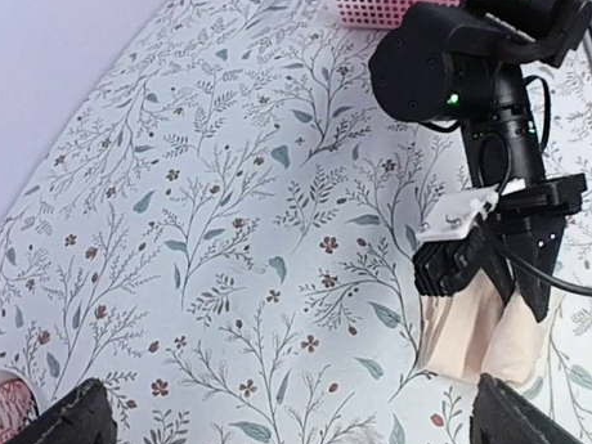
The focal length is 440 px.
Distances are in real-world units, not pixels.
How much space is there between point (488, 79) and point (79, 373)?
419 mm

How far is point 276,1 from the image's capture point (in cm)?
64.6

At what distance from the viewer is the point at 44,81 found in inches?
20.73

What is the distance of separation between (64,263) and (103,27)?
0.397 meters

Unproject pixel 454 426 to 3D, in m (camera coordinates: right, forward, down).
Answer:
(0.119, 0.293, 0.156)

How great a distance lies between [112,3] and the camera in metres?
0.613

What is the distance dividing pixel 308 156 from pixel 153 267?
0.195 metres

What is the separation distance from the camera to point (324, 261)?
389 mm

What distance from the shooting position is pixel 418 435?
29.5 centimetres

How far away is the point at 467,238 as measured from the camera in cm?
23.3

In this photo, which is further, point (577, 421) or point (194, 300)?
point (194, 300)

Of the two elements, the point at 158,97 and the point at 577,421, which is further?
the point at 158,97

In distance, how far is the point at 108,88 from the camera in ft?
1.984

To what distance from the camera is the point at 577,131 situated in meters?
0.408

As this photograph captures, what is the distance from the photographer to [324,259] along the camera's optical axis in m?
0.390

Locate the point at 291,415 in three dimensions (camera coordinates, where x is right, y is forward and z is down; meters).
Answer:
(-0.003, 0.322, 0.151)

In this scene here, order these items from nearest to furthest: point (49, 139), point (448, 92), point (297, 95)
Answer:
1. point (448, 92)
2. point (297, 95)
3. point (49, 139)

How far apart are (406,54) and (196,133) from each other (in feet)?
1.084

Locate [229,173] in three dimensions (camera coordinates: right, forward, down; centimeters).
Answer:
(-7.1, 46.5, -5.2)

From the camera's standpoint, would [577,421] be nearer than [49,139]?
Yes

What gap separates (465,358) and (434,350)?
2.6cm

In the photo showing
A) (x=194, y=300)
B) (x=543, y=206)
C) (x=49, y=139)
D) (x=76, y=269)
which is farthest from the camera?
(x=49, y=139)

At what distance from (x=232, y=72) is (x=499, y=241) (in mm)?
420
